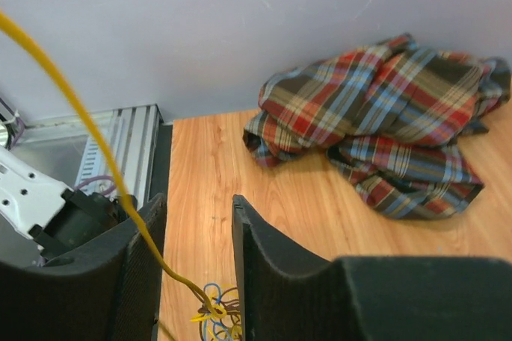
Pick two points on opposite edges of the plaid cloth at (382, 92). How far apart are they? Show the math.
Physical span ≈ 24.4 cm
Opposite edges: (355, 187), (399, 36)
Span in pixels = √((399 − 355)² + (187 − 36)²) = 157 px
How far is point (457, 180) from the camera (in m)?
0.398
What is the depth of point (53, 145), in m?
0.624
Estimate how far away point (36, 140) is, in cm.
64.0
